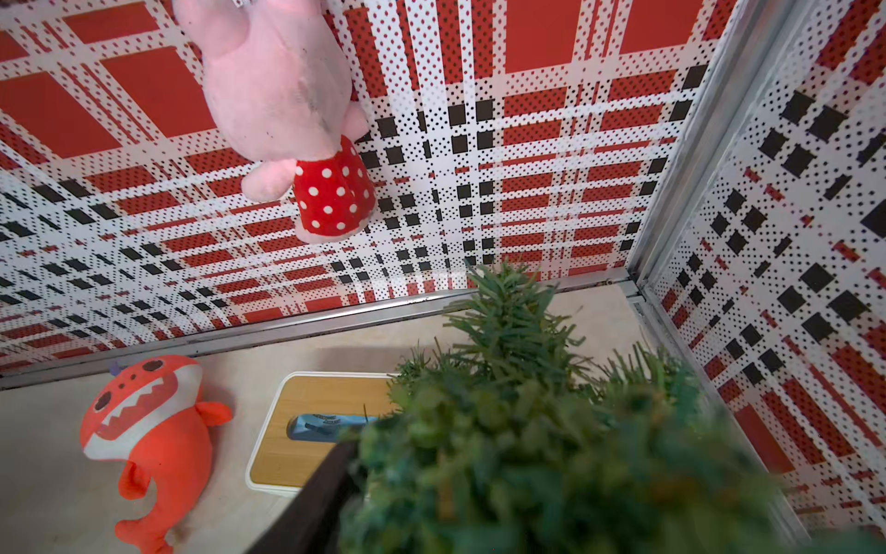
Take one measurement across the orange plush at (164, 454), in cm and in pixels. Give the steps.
Physical size ≈ 16.6 cm
Edge pixels: (85, 415), (208, 477)
Size in the image = √((208 − 85)² + (477 − 415)²) = 138 px
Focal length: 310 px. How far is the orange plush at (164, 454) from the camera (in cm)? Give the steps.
Distance from the camera = focal length × physical size / size in the image = 310 × 16.6 / 138 = 37.3 cm
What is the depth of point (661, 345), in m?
0.450
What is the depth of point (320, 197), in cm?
28.4
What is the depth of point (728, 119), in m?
0.335
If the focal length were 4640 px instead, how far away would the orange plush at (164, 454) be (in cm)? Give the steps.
Distance from the camera = focal length × physical size / size in the image = 4640 × 16.6 / 138 = 558.1 cm
